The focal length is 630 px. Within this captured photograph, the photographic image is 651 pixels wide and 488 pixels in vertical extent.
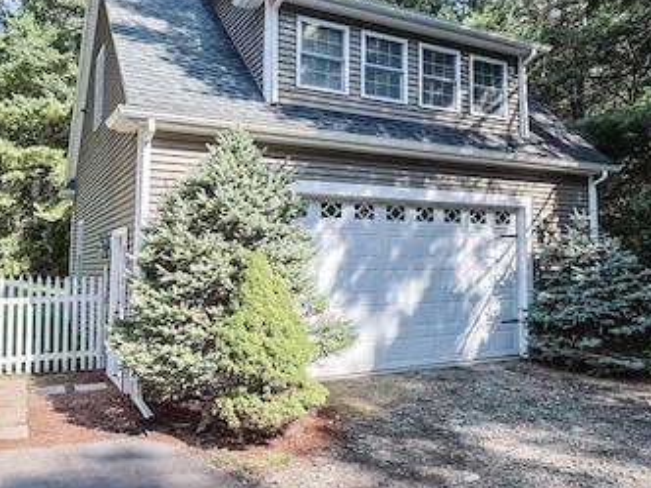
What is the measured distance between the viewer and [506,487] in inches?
176

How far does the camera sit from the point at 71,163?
44.4ft

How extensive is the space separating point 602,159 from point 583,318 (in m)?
3.05

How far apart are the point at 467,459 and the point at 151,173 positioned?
4104 mm

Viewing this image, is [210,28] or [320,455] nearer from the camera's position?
[320,455]

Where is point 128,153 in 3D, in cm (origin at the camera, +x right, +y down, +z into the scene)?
(-244, -112, 755)

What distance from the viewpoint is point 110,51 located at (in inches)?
364

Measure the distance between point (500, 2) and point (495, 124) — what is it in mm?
11588

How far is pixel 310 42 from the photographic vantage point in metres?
8.36

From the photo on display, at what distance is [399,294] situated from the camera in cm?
822

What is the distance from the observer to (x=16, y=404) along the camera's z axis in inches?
255

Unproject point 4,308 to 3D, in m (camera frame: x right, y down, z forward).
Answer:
(-4.05, 0.80, 7.82)

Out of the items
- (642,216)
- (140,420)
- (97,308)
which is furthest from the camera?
(642,216)

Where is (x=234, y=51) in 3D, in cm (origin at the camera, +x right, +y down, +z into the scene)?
(-131, -276, 872)

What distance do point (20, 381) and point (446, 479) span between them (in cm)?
535

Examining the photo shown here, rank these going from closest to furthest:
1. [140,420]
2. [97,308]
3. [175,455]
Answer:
[175,455] < [140,420] < [97,308]

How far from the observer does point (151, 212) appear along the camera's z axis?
6514 millimetres

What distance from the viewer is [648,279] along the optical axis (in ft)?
30.4

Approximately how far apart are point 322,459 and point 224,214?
86.3 inches

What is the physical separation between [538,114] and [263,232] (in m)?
7.54

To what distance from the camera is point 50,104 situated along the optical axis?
55.6ft

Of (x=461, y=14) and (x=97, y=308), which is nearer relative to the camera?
(x=97, y=308)

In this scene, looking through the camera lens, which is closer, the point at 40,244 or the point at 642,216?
the point at 642,216
